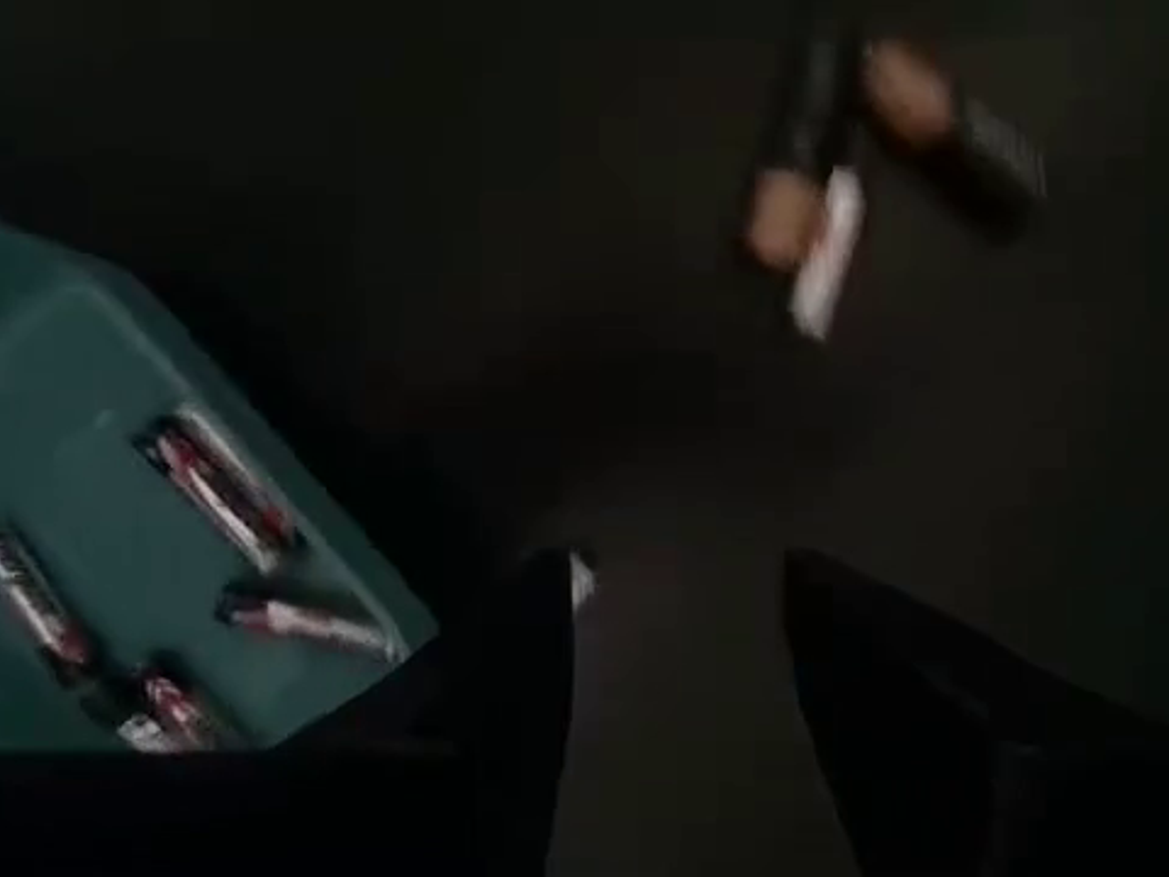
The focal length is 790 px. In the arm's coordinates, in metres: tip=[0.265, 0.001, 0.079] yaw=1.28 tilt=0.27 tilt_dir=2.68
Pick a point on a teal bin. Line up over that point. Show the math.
Teal bin: pixel (40, 488)
Where the gripper would land: (632, 495)
Error right in the image ~ -0.141 m
Error up in the image ~ 0.003 m
Image right, in the arm's axes = (cos(yaw), sin(yaw)) = (cos(1.28), sin(1.28)) = (0.287, 0.958)
Image up, in the arm's axes = (-sin(yaw), cos(yaw)) = (-0.958, 0.287)
Move = error right * image right + error up * image up = -0.141 * (0.287, 0.958) + 0.003 * (-0.958, 0.287) = (-0.043, -0.134) m
Target = tip + move = (0.265, 0.001) + (-0.043, -0.134) = (0.222, -0.133) m
Length of the move = sqrt((-0.043)**2 + (-0.134)**2) = 0.141 m
Lined up already (within 0.02 m)? 0.141 >= 0.02, so no
